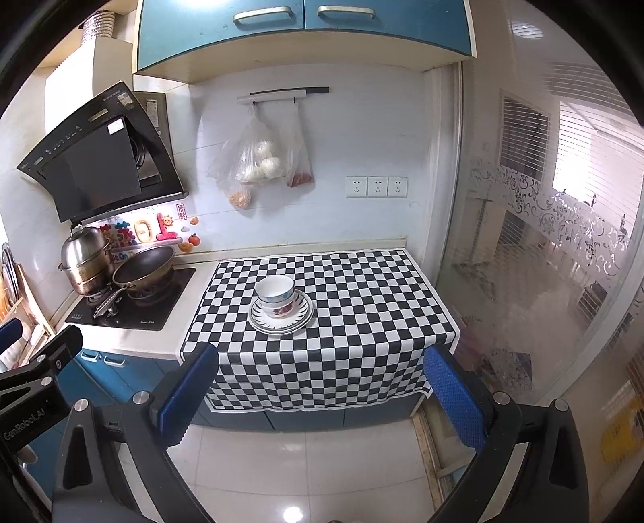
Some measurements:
What's the minimum gripper opening that fits around the bowl seen at (x=276, y=287)? Tell me briefly.
Answer:
Best guess: 12.2 cm.
Next, the distance between the bowl seen at (x=276, y=287) and the plate seen at (x=300, y=316). Tell me briefly.
Answer:
About 11.9 cm, straight-line.
